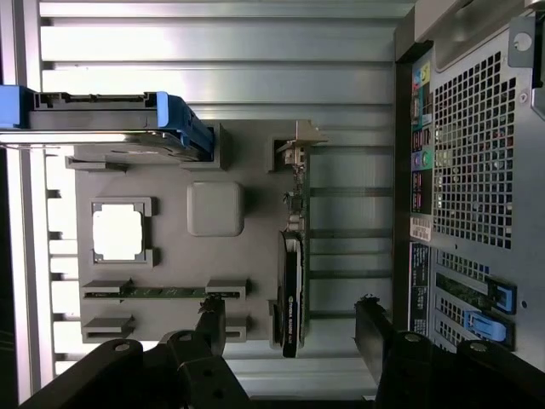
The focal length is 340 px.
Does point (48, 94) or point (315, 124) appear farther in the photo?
point (315, 124)

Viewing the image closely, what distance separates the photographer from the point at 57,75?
0.313m

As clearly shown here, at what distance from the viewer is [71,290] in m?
0.324

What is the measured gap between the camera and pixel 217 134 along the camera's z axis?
10.71 inches

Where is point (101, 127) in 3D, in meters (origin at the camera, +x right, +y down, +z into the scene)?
(-0.082, -0.040, 0.162)

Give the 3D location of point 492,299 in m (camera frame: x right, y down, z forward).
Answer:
(0.130, 0.053, 0.195)

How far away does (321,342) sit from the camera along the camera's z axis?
0.328 m

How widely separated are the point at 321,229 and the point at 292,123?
0.341ft

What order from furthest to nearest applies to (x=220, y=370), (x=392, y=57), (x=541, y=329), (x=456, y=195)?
1. (x=392, y=57)
2. (x=456, y=195)
3. (x=541, y=329)
4. (x=220, y=370)

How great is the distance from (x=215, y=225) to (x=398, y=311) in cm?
22.0

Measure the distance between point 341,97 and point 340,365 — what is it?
260 mm

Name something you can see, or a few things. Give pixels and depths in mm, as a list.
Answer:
- gpu [290, 294]: 243 mm
- memory stick [163, 290]: 307 mm
- tray [247, 170]: 312 mm
- square processor chip [117, 233]: 298 mm
- blue caddy [184, 118]: 169 mm

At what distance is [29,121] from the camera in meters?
0.161

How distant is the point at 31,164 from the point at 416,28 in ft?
1.180

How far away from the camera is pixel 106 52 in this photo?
12.27 inches

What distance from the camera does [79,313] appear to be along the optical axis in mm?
327

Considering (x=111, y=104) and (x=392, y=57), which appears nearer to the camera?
(x=111, y=104)

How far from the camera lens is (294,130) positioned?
0.311 metres
